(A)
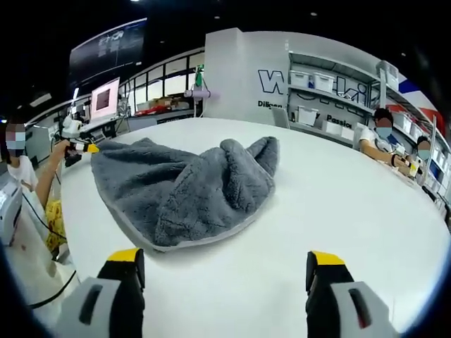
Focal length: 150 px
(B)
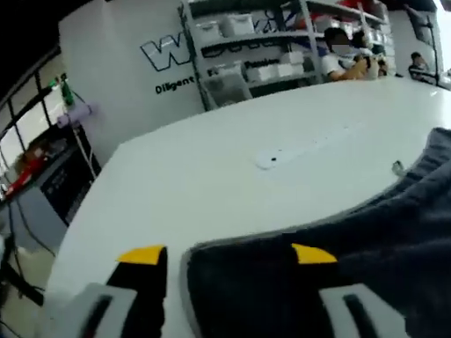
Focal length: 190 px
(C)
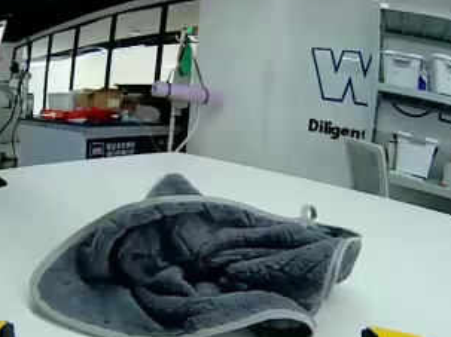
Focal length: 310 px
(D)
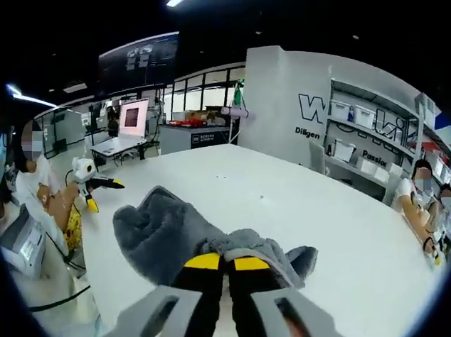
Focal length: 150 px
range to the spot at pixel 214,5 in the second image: 156.5 centimeters.
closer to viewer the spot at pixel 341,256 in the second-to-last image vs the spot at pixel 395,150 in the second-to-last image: The spot at pixel 341,256 in the second-to-last image.
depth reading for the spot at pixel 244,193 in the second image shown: 28.1 centimeters.
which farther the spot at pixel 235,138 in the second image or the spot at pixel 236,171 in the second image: The spot at pixel 235,138 in the second image.
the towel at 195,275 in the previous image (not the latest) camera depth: 27.4 centimeters.
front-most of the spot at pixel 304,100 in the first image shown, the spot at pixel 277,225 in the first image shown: The spot at pixel 277,225 in the first image shown.
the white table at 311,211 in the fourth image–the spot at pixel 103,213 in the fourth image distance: 72.3 centimeters.
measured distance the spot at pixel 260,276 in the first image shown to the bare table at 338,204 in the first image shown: 21.8 centimeters.
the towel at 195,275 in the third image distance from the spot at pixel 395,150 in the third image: 204.8 centimeters.
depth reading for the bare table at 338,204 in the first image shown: 22.6 centimeters.
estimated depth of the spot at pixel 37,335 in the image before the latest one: 19.2 centimeters.
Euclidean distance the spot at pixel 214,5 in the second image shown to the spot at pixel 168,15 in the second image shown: 62.3 centimeters.
